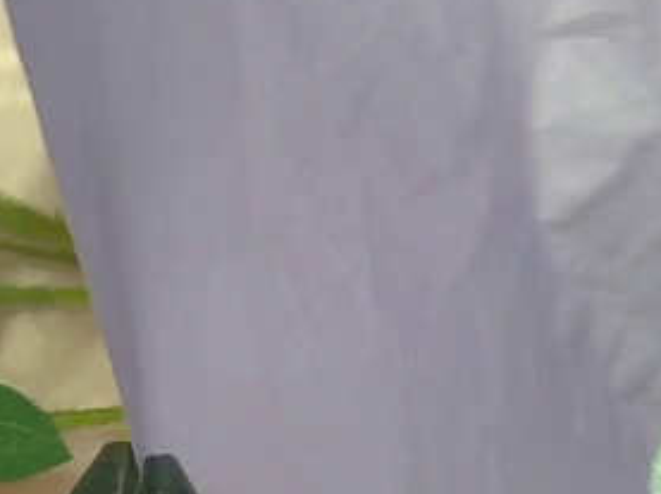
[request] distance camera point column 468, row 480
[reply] 12.8 in
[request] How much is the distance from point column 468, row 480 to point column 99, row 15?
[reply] 7.7 in
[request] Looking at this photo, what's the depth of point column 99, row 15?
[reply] 11.4 in
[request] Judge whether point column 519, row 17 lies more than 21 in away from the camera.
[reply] no
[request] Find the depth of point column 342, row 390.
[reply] 12.3 in
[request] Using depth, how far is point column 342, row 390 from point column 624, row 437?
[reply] 4.3 in
